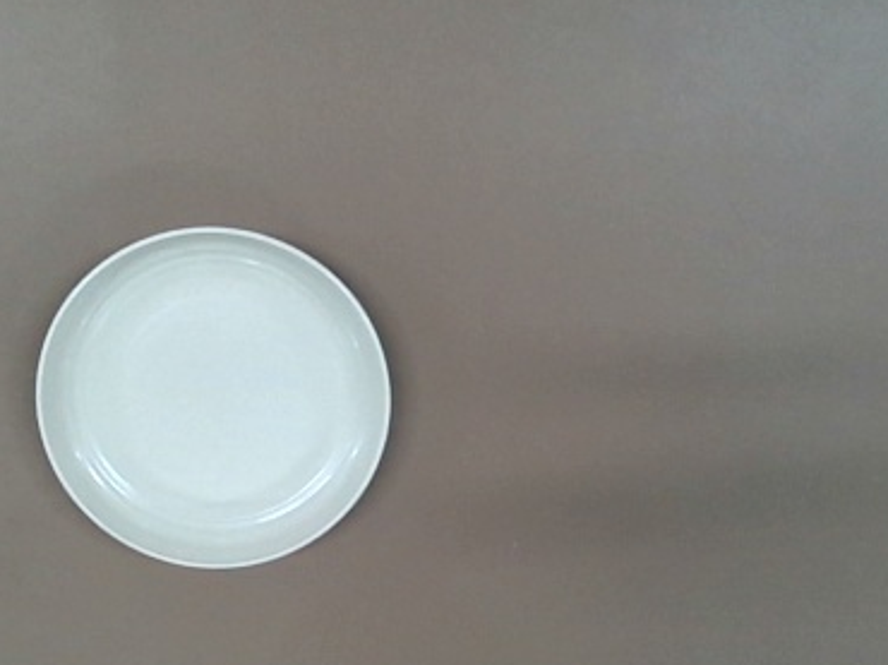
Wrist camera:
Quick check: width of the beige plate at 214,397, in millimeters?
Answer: 200 mm
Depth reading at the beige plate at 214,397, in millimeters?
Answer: 543 mm
